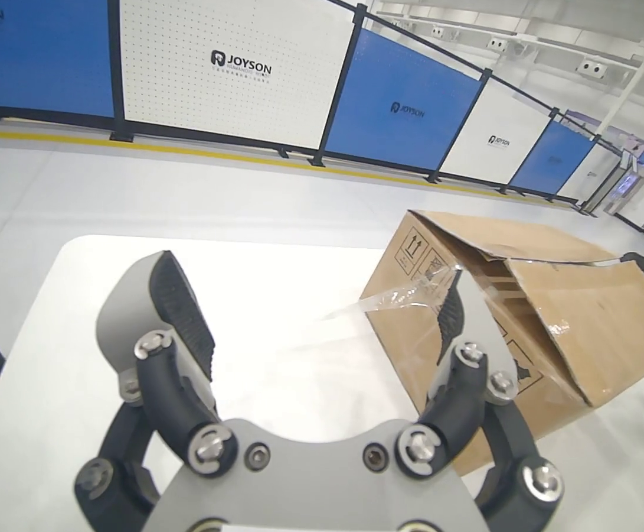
Relative to the camera, is the spot at (487, 181) farther off than the spot at (218, 50)?
yes
How far from the spot at (22, 51) is the spot at (199, 116)? Answer in a sentence.
The vector from the spot at (199, 116) to the spot at (22, 51) has a length of 98cm.
The spot at (258, 57) vs the spot at (193, 22): is the first one nearer the camera?
no
Straight-line distance, the spot at (522, 111) to the spot at (258, 57)? Answer in a sentence.
The distance of the spot at (522, 111) from the spot at (258, 57) is about 277cm.
How far into the scene is the spot at (199, 116), counting from the camera? Answer in a sentence.
The estimated depth of the spot at (199, 116) from the camera is 193cm.
